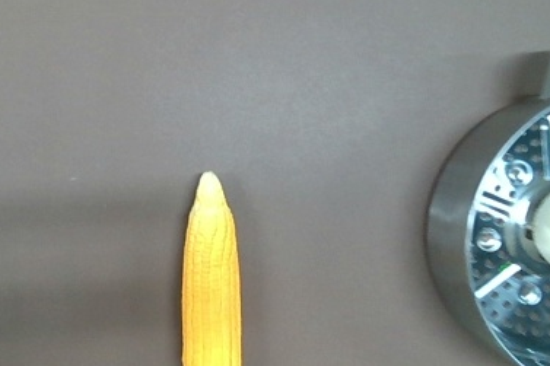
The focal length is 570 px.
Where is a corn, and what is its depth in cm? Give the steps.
Pixel: (210, 292)
Edge pixels: (183, 298), (239, 298)
Span in the image = 239 - 183 = 56 px
Physical span ≈ 4.6 cm
Distance = focal length * physical span / span in the image = 570 * 4.6 / 56 = 46.8 cm
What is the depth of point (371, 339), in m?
0.49
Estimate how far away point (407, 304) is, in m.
0.49
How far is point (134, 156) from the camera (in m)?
0.48
